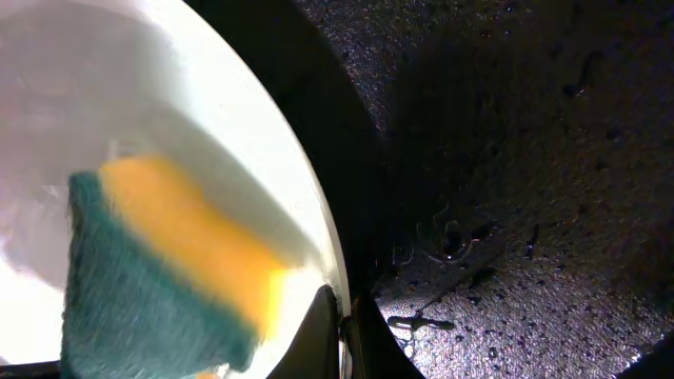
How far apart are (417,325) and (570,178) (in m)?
0.057

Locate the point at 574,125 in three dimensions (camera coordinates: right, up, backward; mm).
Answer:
(55, 14, -77)

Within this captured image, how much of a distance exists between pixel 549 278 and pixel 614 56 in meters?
0.054

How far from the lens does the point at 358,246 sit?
98 mm

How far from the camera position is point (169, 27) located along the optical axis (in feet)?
0.305

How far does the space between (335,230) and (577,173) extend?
61 mm

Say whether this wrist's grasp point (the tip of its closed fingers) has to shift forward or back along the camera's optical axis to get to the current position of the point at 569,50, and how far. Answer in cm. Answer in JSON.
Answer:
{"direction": "back", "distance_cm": 2.1}

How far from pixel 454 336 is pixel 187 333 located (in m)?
0.084

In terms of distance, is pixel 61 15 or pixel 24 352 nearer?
pixel 61 15

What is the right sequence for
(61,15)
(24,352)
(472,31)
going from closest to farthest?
(472,31) < (61,15) < (24,352)

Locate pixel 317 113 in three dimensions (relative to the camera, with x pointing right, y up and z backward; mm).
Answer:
(-4, 20, -91)

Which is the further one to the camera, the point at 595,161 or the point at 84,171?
the point at 84,171

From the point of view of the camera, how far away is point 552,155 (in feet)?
0.261

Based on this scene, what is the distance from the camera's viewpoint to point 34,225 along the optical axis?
0.410 ft

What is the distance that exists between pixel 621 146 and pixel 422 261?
5.3 cm

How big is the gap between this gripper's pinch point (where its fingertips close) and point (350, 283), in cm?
1.0

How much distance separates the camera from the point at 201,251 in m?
0.111

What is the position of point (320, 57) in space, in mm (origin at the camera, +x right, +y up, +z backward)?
(-3, 33, -87)

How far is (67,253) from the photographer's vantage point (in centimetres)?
12.7

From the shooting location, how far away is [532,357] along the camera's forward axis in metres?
0.094

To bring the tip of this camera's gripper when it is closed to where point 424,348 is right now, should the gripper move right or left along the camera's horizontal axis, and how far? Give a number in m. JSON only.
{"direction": "right", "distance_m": 0.027}

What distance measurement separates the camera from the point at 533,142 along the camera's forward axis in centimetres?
8.0

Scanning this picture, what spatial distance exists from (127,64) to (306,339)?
9.2 centimetres

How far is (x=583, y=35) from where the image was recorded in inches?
2.84

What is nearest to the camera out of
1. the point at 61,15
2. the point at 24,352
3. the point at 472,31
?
the point at 472,31

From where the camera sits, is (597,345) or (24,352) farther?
(24,352)

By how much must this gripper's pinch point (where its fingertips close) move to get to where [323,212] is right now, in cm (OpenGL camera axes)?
(-0.3, 2.8, -0.2)
